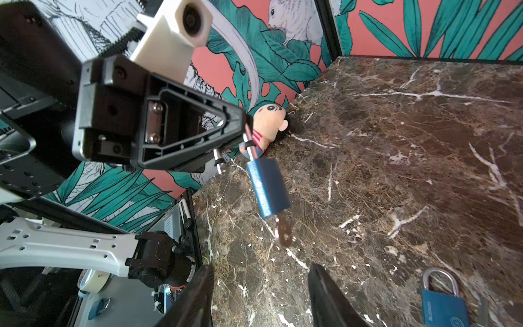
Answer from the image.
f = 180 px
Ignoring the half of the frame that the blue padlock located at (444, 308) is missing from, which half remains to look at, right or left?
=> right
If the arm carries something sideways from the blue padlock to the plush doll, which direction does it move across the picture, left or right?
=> left
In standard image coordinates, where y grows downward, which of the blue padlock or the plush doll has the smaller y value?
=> the plush doll
